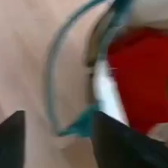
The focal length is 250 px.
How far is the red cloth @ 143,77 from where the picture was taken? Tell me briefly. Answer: Roughly 29.5 cm.
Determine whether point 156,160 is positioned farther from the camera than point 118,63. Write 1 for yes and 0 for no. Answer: 0
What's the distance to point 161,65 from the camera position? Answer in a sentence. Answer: The camera is 29.7 cm from point 161,65.
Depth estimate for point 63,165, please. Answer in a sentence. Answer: Point 63,165 sits about 32.4 cm away.
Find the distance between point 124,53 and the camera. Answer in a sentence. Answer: Point 124,53 sits about 29.5 cm away.
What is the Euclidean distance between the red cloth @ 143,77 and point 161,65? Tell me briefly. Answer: ~2.4 cm
